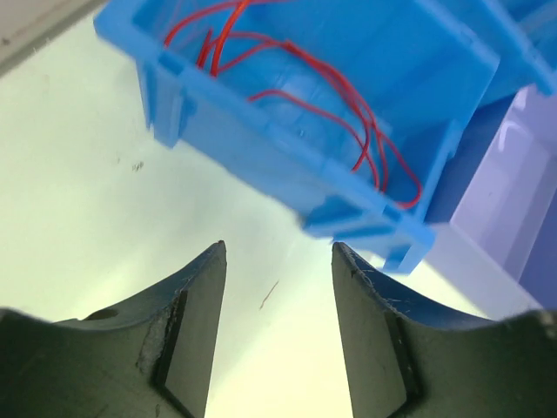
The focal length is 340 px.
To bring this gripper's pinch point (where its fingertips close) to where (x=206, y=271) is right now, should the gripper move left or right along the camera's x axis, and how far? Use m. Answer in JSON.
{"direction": "left", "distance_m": 0.023}

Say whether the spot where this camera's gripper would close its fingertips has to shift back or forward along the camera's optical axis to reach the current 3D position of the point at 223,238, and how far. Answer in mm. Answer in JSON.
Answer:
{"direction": "forward", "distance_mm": 116}

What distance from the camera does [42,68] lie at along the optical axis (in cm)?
23.9

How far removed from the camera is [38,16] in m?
0.245

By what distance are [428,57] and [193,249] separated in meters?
0.232

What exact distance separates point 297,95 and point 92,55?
0.536 feet

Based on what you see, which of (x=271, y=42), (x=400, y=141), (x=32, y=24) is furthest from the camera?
(x=400, y=141)

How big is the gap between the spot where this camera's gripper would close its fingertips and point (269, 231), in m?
0.130

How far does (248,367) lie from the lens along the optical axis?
0.258 meters

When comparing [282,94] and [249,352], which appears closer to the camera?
[249,352]

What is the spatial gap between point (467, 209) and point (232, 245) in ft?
0.812

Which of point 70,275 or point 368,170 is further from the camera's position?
point 368,170

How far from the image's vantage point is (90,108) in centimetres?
24.6

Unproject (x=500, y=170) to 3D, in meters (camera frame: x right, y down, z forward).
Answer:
(0.244, -0.046, 0.375)

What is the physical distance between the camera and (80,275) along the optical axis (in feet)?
0.753

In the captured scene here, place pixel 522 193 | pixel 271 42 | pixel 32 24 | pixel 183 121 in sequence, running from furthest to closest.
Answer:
pixel 522 193, pixel 271 42, pixel 32 24, pixel 183 121

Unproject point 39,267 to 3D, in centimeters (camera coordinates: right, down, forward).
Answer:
(-16.0, 3.7, 22.2)

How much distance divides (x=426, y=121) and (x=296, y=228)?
0.505ft

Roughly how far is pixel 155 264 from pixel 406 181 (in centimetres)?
21.4

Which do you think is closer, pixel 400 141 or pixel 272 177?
pixel 272 177

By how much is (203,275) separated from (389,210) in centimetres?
12.1

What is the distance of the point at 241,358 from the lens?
0.257m

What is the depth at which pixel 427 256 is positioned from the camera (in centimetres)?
31.1

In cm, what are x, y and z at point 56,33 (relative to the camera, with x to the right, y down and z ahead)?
(-16.5, -13.0, 24.6)

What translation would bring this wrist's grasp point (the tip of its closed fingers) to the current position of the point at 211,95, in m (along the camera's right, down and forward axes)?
(-0.032, -0.074, 0.014)

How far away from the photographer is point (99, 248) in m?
0.236

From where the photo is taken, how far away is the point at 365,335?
3.71 inches
